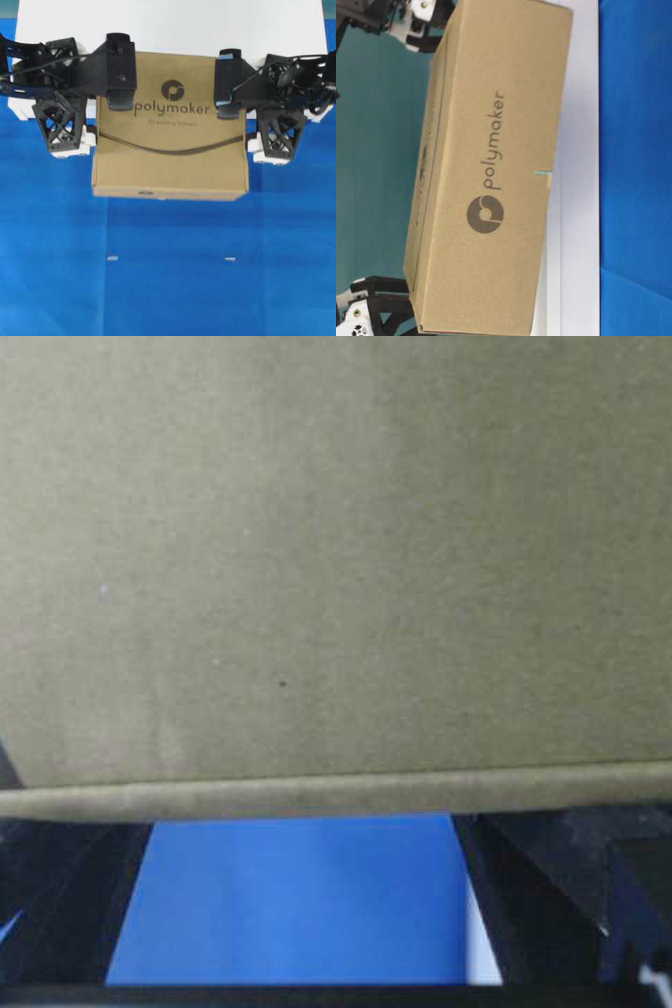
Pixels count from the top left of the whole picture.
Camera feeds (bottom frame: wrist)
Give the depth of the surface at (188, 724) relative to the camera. 9.6 centimetres.
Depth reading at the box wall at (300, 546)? 8.7 centimetres.
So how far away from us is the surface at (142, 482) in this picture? 8.4 centimetres.
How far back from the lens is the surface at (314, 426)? 8.2 centimetres.
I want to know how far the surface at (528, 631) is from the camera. 9.1 centimetres.
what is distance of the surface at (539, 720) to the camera 9.6 centimetres.
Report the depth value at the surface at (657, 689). 9.4 centimetres.
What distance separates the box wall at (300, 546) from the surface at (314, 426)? 1.1 centimetres.
